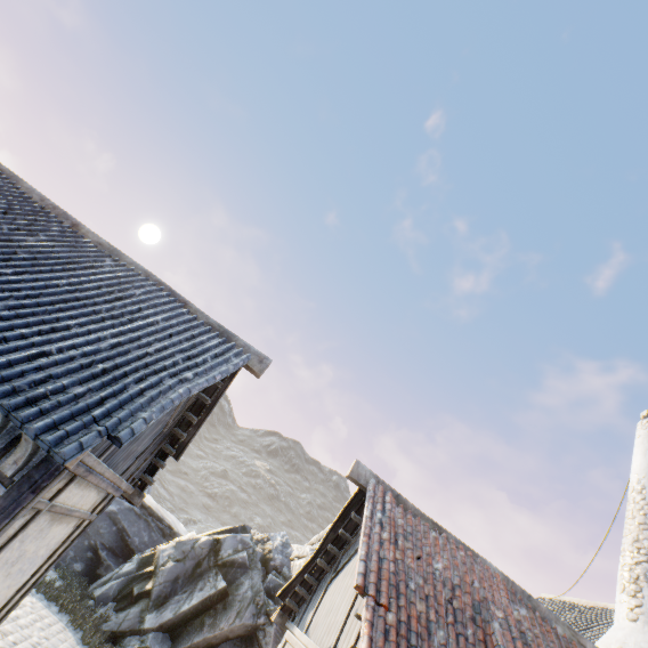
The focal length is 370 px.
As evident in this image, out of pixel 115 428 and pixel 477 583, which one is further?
pixel 477 583

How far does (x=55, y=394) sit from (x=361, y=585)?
4.47 meters

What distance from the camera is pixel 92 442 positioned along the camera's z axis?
3.74 meters

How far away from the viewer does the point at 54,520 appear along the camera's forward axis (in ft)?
16.0

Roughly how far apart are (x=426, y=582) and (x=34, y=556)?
5719 millimetres

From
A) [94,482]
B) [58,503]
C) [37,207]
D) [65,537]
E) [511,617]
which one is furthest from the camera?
[37,207]

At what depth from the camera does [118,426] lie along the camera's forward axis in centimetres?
406

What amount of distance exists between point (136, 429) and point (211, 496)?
63.3 meters

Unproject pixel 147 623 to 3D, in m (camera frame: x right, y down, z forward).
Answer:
(-4.99, 8.41, 10.53)

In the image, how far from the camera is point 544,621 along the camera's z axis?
22.9 ft

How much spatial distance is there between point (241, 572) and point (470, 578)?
8.77 metres

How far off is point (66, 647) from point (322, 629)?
269 inches

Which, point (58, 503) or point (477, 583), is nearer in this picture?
point (58, 503)

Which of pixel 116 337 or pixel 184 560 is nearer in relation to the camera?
pixel 116 337

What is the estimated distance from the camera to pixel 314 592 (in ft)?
24.7

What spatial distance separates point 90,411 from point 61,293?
8.03 ft

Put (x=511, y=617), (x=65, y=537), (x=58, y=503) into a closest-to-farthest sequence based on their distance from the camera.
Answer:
(x=58, y=503), (x=65, y=537), (x=511, y=617)

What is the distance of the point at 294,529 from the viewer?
7626cm

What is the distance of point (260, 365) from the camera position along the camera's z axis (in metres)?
7.03

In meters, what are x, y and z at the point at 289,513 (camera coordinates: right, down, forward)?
(-7.74, 41.14, 81.13)

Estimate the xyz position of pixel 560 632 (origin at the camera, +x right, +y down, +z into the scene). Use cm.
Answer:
(425, 555, 698)

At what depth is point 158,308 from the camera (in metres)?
6.63

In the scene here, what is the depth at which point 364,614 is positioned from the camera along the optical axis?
187 inches
